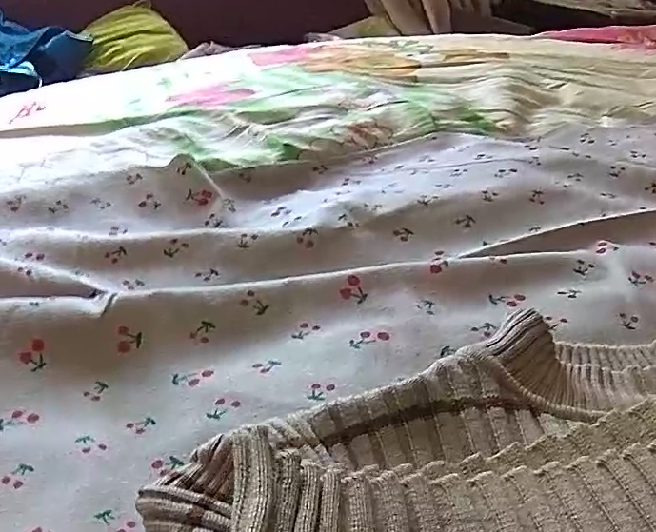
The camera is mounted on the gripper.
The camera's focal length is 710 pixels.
Which object has the greater depth, the point at (239, 354) or the point at (459, 136)? Tell me briefly.
That would be the point at (459, 136).
What is the distance between the camera and the point at (405, 454)? Tell me briefly.
Its depth is about 23.0 cm.
Looking at this photo, would you say the point at (566, 463) is nearer to the camera than the point at (113, 172)? (Y/N)
Y.
How far is the point at (504, 474) from me, looking through this camera? Tell me briefly.
20.6 cm, roughly.
Estimate depth: the point at (410, 525). Tell me briefly.
The point at (410, 525) sits about 18.1 cm away.
If you stretched a string from the point at (566, 463) straight to the point at (504, 474), how long would it be? Tell me briefly.
2.0 cm
